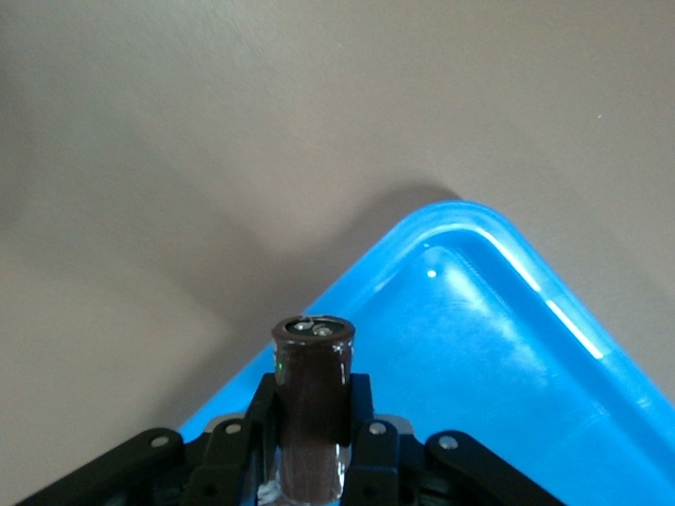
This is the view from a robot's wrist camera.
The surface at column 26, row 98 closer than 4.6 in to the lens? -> no
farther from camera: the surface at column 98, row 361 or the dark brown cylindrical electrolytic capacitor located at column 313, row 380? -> surface at column 98, row 361
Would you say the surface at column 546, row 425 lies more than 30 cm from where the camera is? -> no
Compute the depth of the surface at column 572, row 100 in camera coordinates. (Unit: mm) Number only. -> 200
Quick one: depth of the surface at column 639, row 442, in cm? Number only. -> 22.5
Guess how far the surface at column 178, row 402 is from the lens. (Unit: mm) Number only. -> 229
